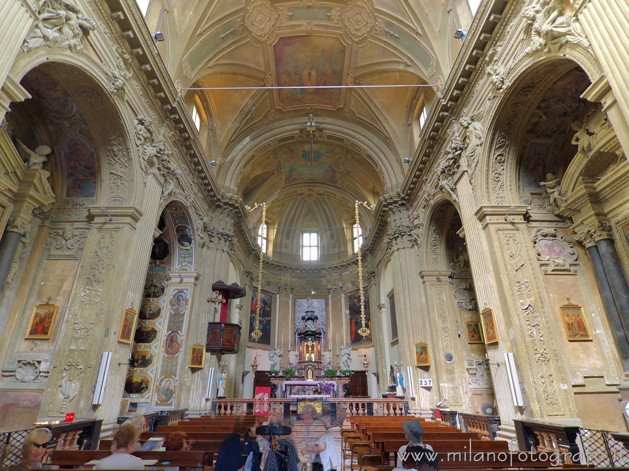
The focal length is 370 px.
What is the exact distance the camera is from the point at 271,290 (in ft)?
78.6

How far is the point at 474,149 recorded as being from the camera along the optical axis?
370 inches

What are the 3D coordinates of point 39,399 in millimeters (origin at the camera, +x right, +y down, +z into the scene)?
(-5512, 3285, 7324)

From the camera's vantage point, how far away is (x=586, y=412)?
23.5ft

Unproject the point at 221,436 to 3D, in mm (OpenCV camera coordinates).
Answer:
(-1622, 3518, 6387)

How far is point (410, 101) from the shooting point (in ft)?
53.3

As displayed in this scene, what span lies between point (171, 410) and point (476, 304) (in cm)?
1085

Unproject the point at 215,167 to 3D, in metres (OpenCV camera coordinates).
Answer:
(-4.61, -3.16, 17.00)

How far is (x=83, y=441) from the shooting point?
668 cm

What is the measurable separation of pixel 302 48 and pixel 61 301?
13.2 metres

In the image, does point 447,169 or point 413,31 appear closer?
point 447,169

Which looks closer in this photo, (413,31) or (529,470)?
(529,470)

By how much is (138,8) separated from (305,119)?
11.5m

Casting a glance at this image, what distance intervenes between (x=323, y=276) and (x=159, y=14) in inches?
708

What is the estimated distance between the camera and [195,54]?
43.2 ft

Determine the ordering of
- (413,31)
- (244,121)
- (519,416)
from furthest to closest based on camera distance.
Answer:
1. (244,121)
2. (413,31)
3. (519,416)

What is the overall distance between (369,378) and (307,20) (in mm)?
18149

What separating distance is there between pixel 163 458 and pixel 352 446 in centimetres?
291

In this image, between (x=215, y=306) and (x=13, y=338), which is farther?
(x=215, y=306)

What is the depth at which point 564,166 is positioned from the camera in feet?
29.5

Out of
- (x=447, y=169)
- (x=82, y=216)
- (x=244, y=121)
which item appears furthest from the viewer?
(x=244, y=121)

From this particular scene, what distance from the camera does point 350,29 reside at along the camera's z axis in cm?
1467

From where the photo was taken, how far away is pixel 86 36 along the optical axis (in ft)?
24.0
